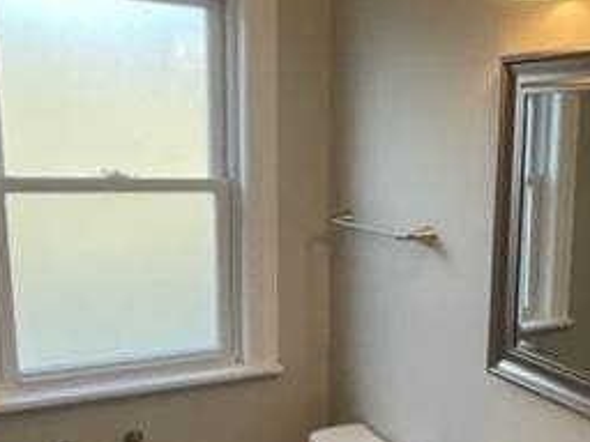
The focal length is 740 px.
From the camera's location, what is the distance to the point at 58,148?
89.6 inches

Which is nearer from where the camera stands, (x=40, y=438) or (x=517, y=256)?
(x=517, y=256)

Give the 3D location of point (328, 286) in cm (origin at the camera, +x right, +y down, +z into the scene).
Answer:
(12, 23, 254)

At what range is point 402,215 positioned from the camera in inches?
82.0

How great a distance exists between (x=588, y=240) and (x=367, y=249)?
3.07 ft

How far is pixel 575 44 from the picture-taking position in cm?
142

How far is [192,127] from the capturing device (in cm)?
242

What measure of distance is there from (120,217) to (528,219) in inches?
50.4

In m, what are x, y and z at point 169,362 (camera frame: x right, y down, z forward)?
(-0.38, 0.45, 2.41)

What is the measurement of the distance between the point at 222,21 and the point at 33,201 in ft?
2.51

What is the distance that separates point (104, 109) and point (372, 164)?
2.56ft

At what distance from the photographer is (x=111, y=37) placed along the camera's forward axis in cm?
231

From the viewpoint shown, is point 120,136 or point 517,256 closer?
point 517,256

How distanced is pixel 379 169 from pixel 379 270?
0.30 m

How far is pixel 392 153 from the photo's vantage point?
2.11 m

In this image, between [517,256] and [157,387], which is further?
[157,387]

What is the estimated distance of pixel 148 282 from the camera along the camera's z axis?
7.88 ft

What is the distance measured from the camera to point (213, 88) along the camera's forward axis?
7.96 ft

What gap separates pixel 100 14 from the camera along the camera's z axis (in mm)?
2295

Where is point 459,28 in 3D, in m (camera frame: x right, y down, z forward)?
(0.41, -0.46, 1.80)

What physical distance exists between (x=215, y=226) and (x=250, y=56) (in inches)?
21.1
